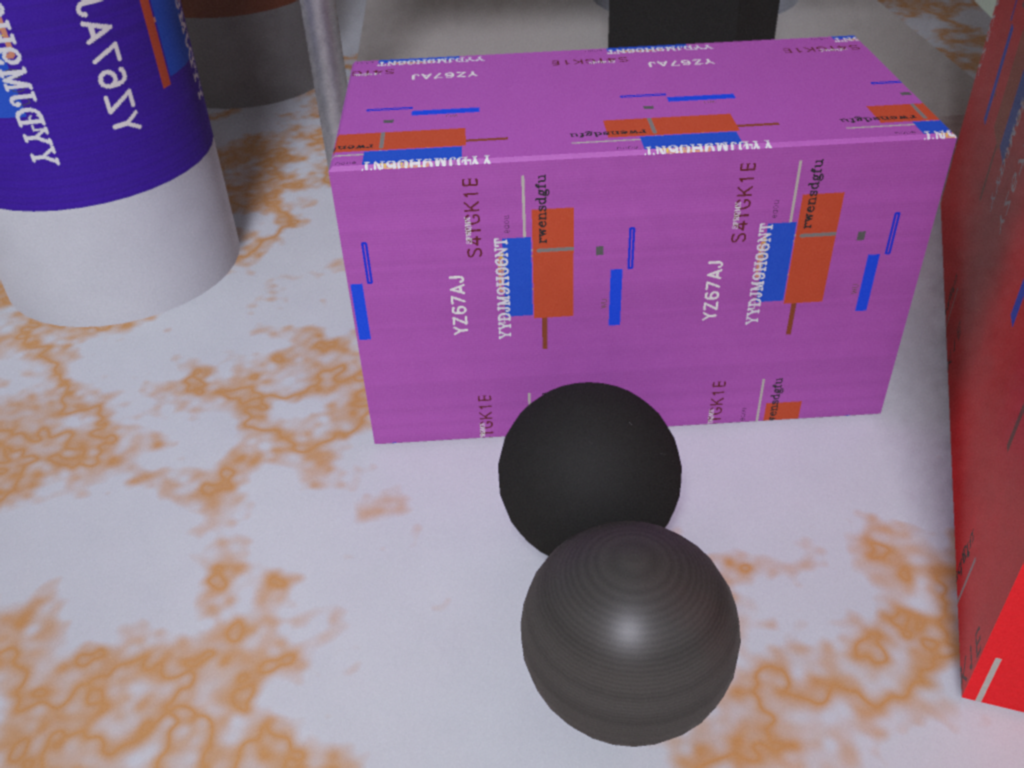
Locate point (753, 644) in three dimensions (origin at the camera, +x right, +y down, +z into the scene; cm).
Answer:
(5.0, 5.3, 19.3)

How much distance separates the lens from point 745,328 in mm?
227

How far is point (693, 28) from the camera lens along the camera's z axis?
1.255 ft

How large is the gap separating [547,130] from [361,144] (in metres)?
0.041

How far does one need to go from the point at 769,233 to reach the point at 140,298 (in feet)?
0.622

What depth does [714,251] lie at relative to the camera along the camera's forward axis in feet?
0.698

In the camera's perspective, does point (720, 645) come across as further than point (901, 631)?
No

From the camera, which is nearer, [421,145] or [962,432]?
[421,145]

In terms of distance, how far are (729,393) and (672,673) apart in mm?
101

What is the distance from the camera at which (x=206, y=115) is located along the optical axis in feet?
0.969

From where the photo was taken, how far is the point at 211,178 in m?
0.298

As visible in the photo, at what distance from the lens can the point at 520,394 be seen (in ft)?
0.774

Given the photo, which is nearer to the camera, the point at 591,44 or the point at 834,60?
the point at 834,60

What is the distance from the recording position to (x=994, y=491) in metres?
0.184

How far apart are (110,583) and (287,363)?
8.4 cm

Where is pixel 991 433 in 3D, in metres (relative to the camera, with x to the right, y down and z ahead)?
(0.100, 0.010, 0.195)

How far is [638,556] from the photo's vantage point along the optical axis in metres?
0.161
